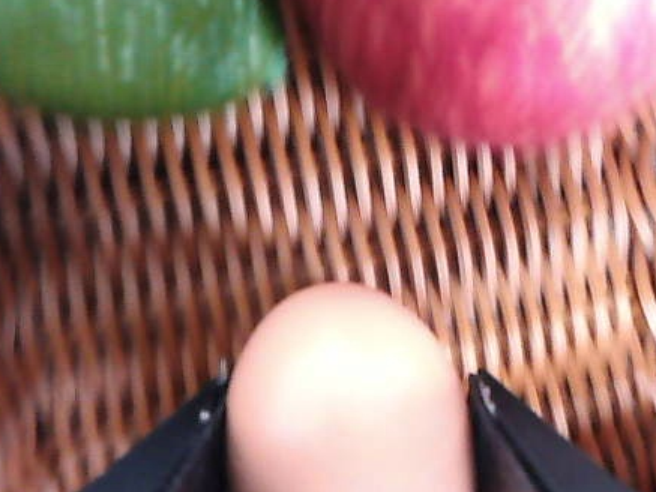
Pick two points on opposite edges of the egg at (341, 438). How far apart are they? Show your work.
Physical span ≈ 3.7 cm
Edges: (229, 441), (469, 436)
Span in the image = √((469 − 229)² + (441 − 436)²) = 240 px
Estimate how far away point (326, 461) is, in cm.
9.4
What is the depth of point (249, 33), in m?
0.105
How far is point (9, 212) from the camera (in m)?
0.133
